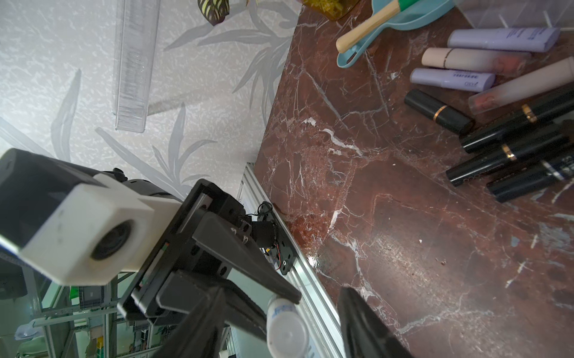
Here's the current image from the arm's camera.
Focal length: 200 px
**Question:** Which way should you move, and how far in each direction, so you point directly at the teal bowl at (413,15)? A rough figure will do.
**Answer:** Shift 18 cm to the right and 15 cm up.

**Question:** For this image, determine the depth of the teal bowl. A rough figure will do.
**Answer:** Maybe 28 cm.

